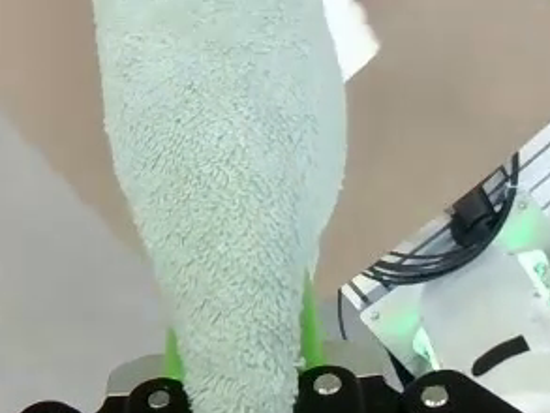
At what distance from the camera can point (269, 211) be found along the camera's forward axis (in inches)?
5.00

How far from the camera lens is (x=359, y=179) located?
0.579m

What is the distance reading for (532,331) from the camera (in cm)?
62.8

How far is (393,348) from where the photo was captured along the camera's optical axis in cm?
80.1

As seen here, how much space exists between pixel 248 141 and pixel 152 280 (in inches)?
60.60

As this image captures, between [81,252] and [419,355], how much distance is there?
1.032 meters

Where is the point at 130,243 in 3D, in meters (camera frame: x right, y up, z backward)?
(-0.130, -0.034, -0.609)

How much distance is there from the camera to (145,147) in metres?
0.130

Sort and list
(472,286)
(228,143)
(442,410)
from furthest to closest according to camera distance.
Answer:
(472,286), (228,143), (442,410)

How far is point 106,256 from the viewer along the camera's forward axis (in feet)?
5.273

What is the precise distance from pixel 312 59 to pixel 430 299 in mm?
646

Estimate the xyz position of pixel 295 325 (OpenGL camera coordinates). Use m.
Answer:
(0.004, -0.022, -0.123)

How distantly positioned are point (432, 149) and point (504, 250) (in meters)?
0.236

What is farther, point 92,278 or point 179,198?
point 92,278

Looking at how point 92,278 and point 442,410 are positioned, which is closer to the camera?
point 442,410

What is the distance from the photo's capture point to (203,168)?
127 mm

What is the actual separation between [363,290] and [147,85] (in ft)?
2.132

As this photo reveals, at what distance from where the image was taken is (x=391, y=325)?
78.9cm

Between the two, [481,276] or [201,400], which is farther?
[481,276]

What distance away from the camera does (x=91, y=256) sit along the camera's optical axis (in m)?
1.607

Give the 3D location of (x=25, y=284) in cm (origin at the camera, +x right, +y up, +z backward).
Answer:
(-62.5, -20.8, -164.2)

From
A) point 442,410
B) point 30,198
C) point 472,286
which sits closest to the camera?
point 442,410

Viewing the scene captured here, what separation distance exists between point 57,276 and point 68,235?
126mm
